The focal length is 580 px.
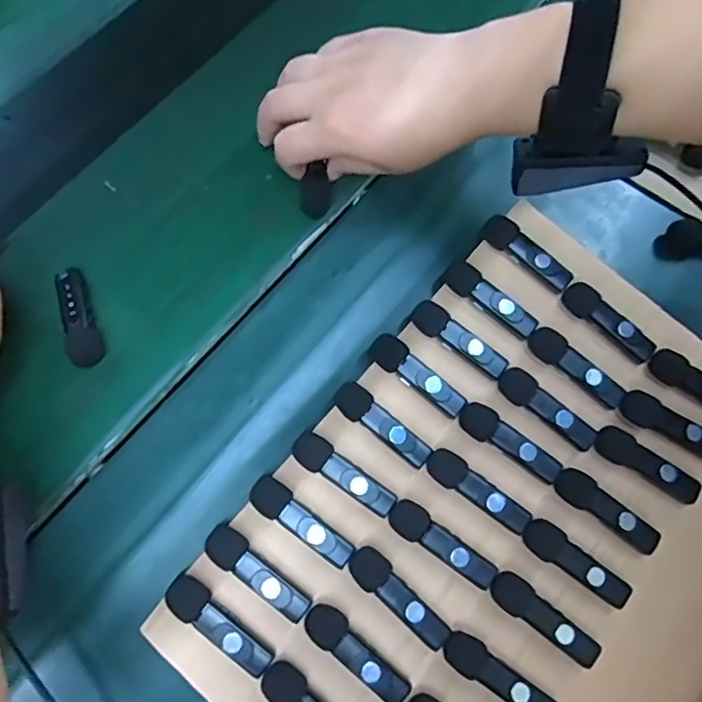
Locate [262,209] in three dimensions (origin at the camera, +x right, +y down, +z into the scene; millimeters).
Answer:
(-60, -96, 392)

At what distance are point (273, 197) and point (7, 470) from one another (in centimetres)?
23.4

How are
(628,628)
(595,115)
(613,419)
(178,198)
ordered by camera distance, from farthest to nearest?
(178,198)
(613,419)
(628,628)
(595,115)

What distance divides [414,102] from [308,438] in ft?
0.629

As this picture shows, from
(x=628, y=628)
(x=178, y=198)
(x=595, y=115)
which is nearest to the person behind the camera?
(x=595, y=115)

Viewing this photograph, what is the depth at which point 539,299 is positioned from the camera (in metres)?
0.377

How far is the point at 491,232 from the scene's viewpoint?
1.229 feet

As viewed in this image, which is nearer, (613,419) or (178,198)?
(613,419)

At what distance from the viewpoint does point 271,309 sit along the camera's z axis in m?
0.368

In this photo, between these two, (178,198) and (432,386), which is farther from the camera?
(178,198)

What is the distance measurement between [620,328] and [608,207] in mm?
97

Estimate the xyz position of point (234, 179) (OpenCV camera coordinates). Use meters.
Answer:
(-0.080, -0.118, 0.399)

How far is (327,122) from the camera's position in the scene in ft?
1.087

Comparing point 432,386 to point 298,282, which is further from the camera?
point 298,282

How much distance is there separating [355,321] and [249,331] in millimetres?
67

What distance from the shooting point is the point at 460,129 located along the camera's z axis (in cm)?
30.7

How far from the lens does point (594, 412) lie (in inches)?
14.13

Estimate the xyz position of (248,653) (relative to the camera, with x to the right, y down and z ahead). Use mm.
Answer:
(-53, 156, 298)

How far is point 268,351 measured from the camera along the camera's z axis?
0.356 m

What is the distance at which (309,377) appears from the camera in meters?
0.353

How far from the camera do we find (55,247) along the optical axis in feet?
1.246

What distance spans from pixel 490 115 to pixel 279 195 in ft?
0.505

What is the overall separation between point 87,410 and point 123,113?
487mm
